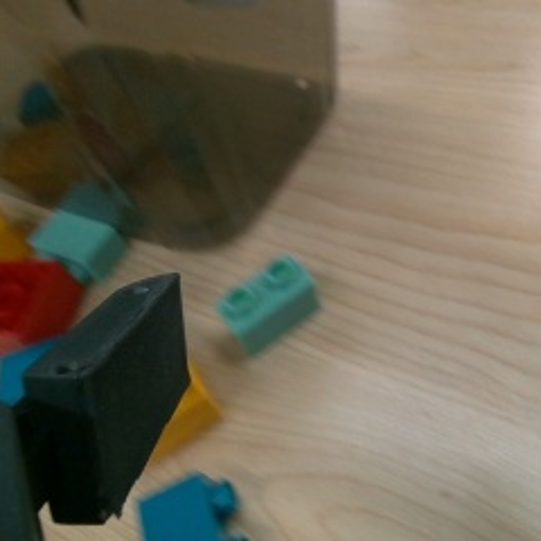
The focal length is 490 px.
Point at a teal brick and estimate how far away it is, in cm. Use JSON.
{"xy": [271, 303], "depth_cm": 16.0}
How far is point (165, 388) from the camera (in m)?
0.09
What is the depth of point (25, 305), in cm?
17.6
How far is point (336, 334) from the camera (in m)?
0.17
